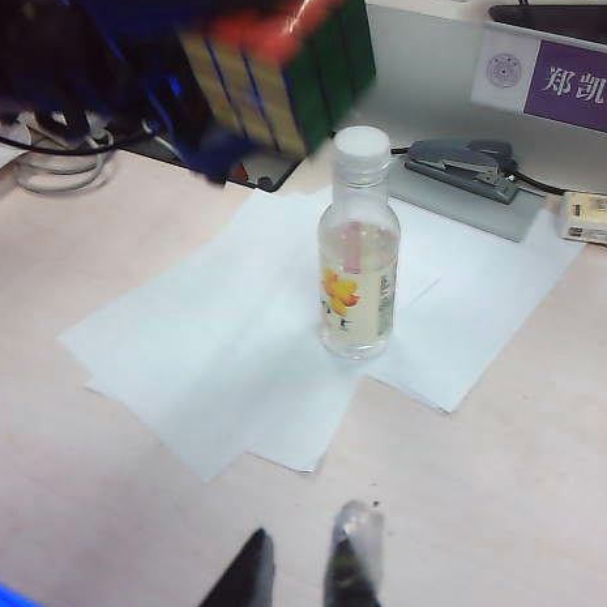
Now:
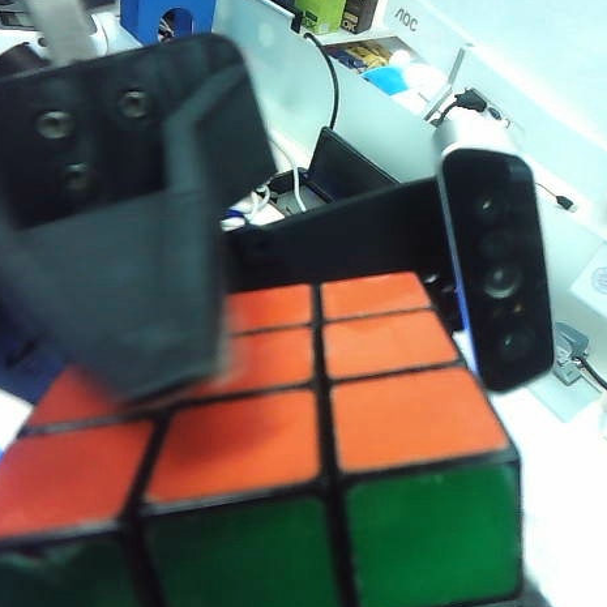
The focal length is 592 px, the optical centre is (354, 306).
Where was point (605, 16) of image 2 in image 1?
out of view
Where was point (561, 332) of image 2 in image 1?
[480, 149]
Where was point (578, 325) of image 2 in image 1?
[494, 134]
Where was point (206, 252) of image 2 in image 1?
moved
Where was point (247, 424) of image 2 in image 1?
out of view
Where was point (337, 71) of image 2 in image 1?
out of view
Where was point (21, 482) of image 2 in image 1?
moved
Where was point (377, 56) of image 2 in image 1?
out of view
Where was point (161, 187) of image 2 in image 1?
out of view
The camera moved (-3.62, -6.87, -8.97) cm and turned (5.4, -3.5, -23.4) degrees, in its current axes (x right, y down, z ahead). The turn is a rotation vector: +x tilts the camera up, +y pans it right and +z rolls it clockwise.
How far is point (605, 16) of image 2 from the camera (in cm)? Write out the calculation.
Same point in image 1: out of view, so can't triangulate
Depth ≈ 75.2 cm
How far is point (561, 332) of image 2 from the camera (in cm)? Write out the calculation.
Same point in image 1: (480, 149)
Lens distortion: small
Corrected for the turn = (480, 149) rotated by (-5.4, 3.5, 23.4) degrees = (556, 274)
Parallax in y = 274 - 332 = -58 px
Pixels from centre = 274 - 306 = -32 px
Depth = (focal length * move down - pixels from centre * move ahead) / parallax = (592 * (-6.87) - (-32) * (-8.97)) / (-58) = (-4067.04 - 287.04) / (-58) = -4354.08 / (-58) = 75.1 cm
